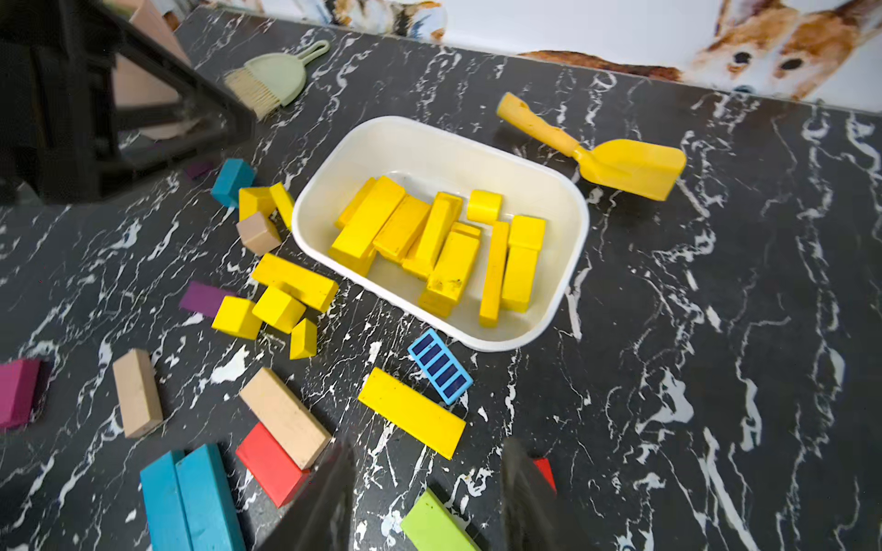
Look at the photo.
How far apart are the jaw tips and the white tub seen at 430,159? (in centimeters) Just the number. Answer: 29.4
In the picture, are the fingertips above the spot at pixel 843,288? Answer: no
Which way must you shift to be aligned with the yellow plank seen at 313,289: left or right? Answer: left
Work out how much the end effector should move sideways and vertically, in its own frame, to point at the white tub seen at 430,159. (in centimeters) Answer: 0.1 to the left, then 4.7 up
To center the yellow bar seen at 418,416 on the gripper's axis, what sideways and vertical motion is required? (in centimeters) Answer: 1.0 to the left, then 12.1 down
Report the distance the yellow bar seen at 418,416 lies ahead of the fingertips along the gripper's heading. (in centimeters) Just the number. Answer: 11.9
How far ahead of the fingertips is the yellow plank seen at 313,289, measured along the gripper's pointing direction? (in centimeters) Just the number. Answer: 21.0
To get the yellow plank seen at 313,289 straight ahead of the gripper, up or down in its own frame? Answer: down
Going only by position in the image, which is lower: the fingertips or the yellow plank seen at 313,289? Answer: the fingertips
